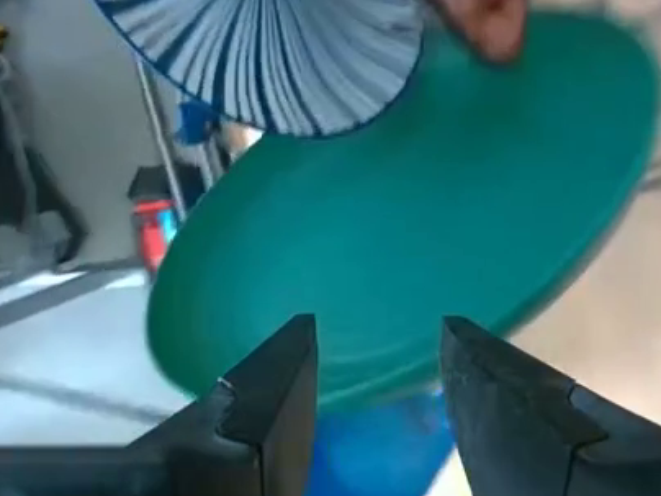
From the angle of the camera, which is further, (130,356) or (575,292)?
(130,356)

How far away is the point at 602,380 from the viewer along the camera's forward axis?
352 mm

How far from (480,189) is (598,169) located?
0.172ft

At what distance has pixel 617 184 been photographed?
0.168 metres

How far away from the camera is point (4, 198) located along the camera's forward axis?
2026 mm

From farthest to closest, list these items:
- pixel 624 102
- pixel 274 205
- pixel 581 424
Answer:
1. pixel 274 205
2. pixel 624 102
3. pixel 581 424

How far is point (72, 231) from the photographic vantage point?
214.0 centimetres

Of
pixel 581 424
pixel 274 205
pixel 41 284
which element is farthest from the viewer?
pixel 41 284

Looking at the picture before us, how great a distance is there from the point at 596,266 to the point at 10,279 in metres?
2.236

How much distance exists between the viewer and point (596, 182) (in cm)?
17.6

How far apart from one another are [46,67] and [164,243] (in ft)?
3.828

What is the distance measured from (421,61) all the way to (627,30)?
0.115 meters

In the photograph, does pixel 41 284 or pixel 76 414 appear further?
pixel 76 414

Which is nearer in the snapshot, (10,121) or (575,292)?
(575,292)

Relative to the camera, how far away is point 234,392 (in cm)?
7.2

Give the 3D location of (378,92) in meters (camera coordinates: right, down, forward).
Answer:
(0.025, -0.082, 0.280)

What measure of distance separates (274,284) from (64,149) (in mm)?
2105

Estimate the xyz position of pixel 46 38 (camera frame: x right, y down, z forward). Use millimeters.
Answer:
(-1040, -767, 1922)

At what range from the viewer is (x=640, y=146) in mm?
169

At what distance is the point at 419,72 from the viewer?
296mm

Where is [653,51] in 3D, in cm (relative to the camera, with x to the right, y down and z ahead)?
(11.7, -7.1, 19.0)

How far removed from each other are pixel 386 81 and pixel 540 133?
0.100 m

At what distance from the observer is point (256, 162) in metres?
0.317
